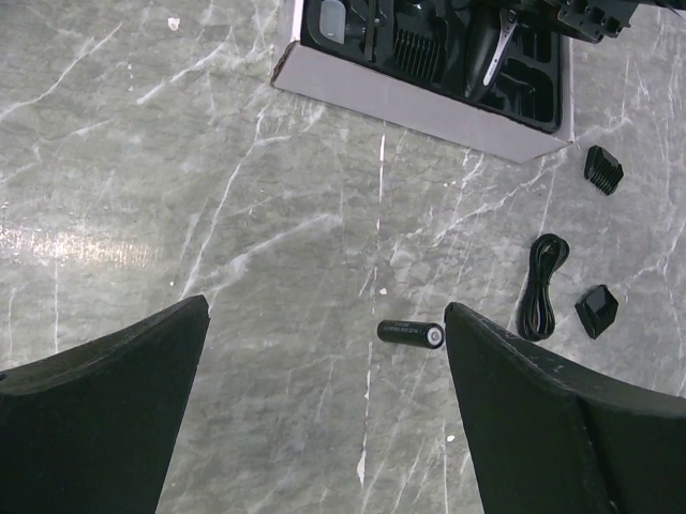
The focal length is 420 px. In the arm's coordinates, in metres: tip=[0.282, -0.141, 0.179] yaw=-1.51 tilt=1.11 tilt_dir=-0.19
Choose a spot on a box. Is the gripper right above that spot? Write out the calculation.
Box: at (315, 74)
Where the gripper would land: (228, 319)
Gap right in the picture ~ 0.046 m
Gap up in the picture ~ 0.181 m
Picture right, in the arm's axes = (cos(yaw), sin(yaw)) = (cos(-1.51), sin(-1.51)) = (0.061, -0.998)
Picture up, in the arm's axes = (-sin(yaw), cos(yaw)) = (0.998, 0.061)
Move = gap right * picture right + gap up * picture up = 0.046 * (0.061, -0.998) + 0.181 * (0.998, 0.061) = (0.183, -0.035) m
Target = tip + move = (0.282, -0.141) + (0.183, -0.035) = (0.465, -0.176) m
Distance to move = sqrt(0.183**2 + (-0.035)**2) = 0.186 m
Lined up (within 0.02 m)? 0.186 >= 0.02, so no
